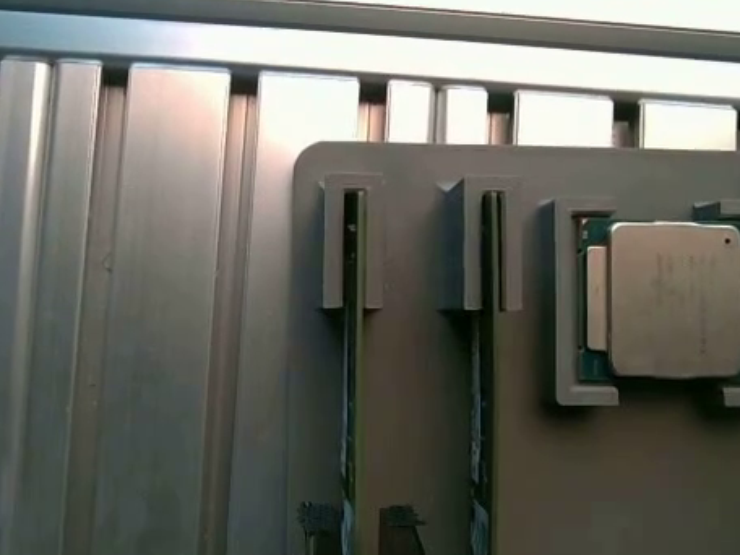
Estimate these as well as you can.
Range to the surface at (623, 309)?
I'd estimate 179 mm.
Estimate depth: the surface at (247, 2).
The surface at (247, 2) sits about 198 mm away.
What's the as-the-crow-flies distance from the surface at (247, 2) to the surface at (623, 309)?
It's about 145 mm.
camera to the surface at (594, 278) distance pls
Maybe 180 mm.
